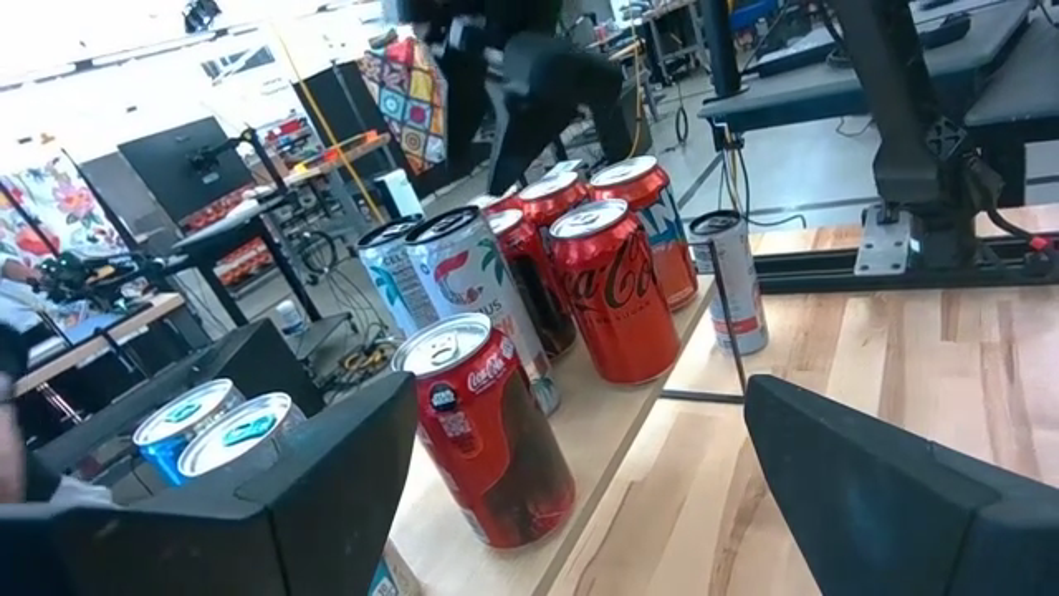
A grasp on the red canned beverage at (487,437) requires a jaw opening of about 0.059m.
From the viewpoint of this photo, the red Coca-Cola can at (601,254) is 0.348m away.
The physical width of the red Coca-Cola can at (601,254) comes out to 0.061m.
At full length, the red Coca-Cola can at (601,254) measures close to 0.132m.
